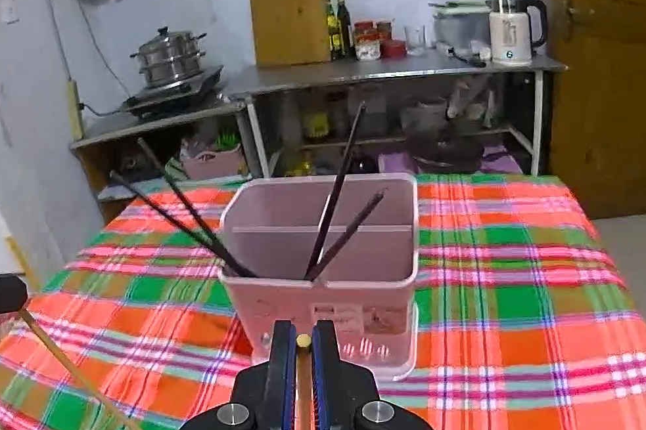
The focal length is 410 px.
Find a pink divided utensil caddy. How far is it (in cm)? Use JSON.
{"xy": [365, 290], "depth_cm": 26.7}
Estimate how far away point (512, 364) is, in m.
0.29
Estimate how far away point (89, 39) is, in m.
1.44
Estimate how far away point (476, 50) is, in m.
1.29
